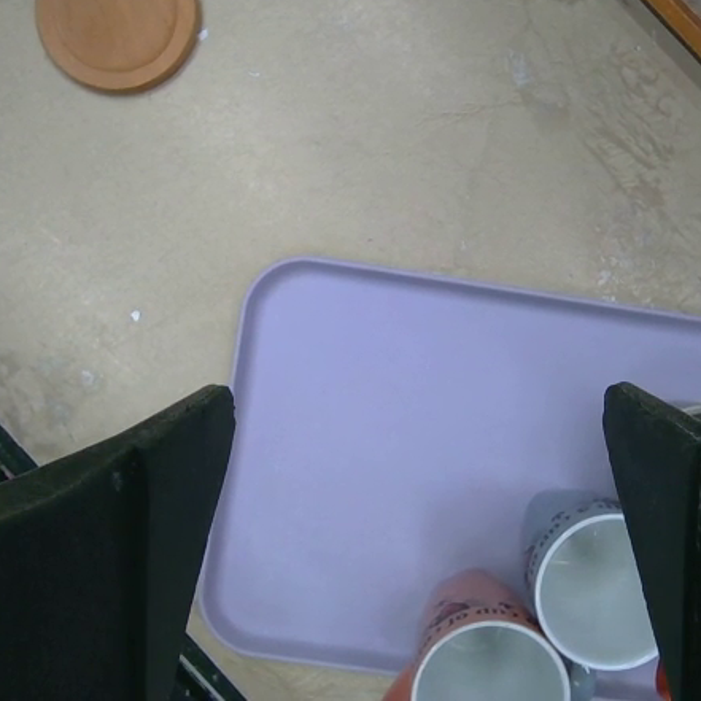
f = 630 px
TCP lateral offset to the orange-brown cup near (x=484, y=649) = Right by 31 millimetres
